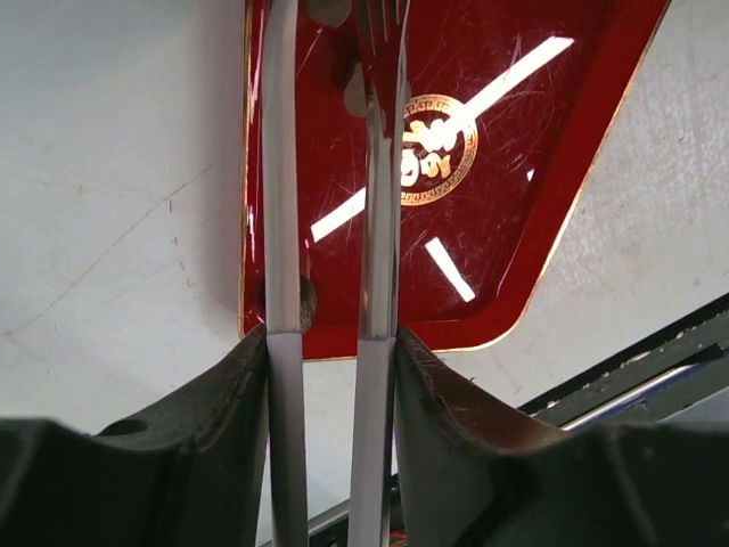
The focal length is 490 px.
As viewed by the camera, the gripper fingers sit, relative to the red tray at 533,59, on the left.
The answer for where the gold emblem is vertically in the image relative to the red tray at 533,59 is down.
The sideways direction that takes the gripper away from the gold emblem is left.
